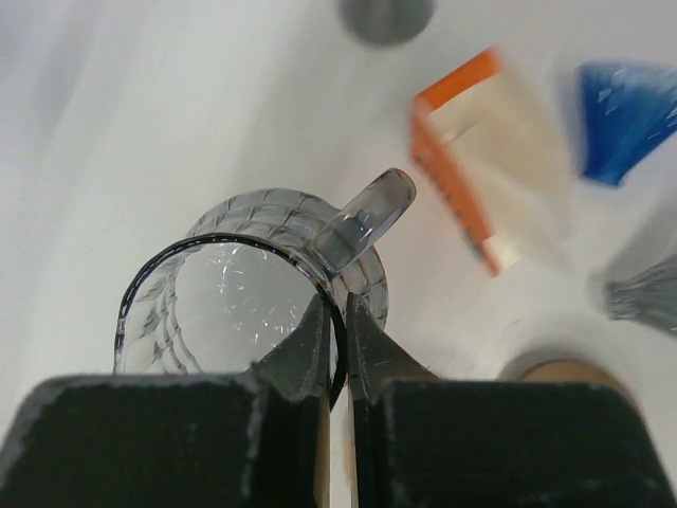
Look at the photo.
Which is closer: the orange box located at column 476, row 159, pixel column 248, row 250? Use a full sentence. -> Of the orange box located at column 476, row 159 and pixel column 248, row 250, the lower depth value goes to pixel column 248, row 250.
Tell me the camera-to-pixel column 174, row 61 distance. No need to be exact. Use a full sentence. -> The camera sees pixel column 174, row 61 at a depth of 15 in.
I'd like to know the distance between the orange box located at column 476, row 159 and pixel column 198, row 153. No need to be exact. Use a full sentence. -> A string stretched from the orange box located at column 476, row 159 to pixel column 198, row 153 would measure 10 in.
